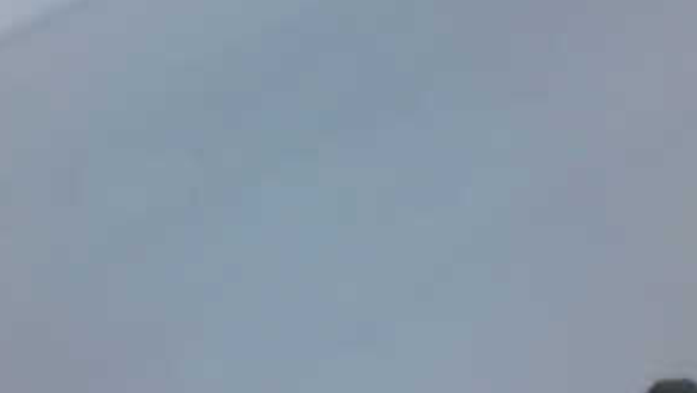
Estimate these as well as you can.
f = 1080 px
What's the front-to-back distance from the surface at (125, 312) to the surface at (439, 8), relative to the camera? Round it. The surface at (439, 8) is 10 cm farther back.
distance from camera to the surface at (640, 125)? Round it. It's roughly 52 cm from the lens.
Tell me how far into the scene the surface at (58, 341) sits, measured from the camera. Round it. About 49 cm from the camera.
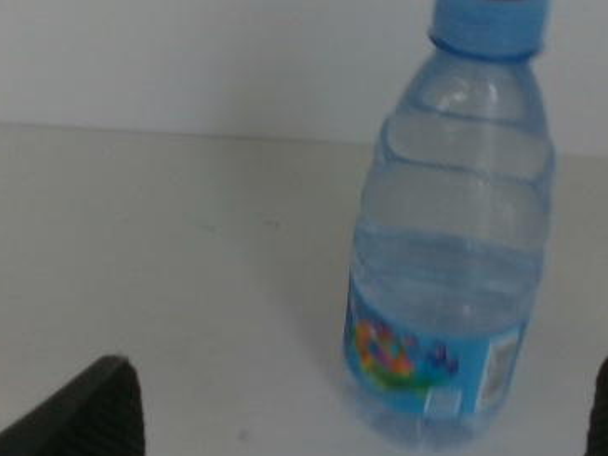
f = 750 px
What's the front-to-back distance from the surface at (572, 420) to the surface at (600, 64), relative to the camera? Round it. The surface at (600, 64) is 14 cm farther back.
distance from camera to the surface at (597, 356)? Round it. It's roughly 33 cm from the lens.
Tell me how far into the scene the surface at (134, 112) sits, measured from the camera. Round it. About 47 cm from the camera.
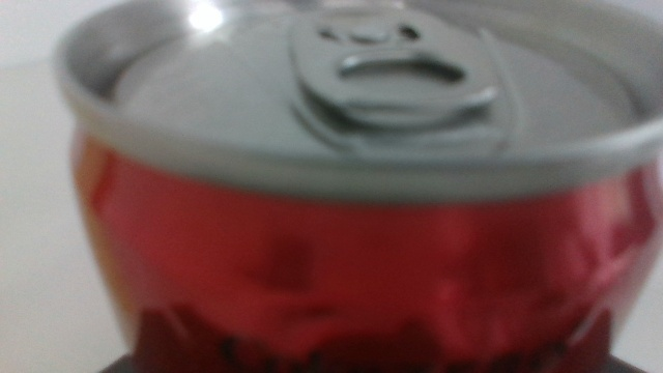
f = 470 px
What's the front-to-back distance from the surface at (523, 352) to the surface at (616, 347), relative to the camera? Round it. The surface at (616, 347) is 13 cm farther back.
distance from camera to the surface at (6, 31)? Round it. It's roughly 34 cm from the lens.
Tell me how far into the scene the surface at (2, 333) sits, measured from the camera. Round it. About 19 cm from the camera.
